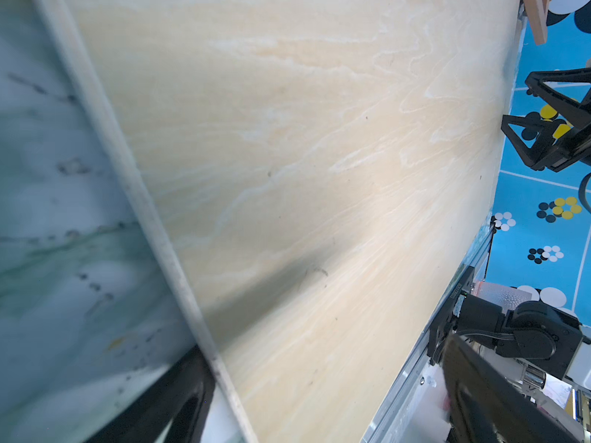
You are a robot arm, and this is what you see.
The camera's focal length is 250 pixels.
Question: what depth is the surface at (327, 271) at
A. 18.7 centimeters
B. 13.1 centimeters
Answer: B

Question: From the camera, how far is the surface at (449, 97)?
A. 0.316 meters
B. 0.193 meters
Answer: B

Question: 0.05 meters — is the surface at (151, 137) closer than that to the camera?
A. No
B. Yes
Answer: A

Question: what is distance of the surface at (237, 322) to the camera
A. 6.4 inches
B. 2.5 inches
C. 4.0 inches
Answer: C

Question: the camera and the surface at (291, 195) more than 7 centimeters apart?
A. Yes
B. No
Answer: A

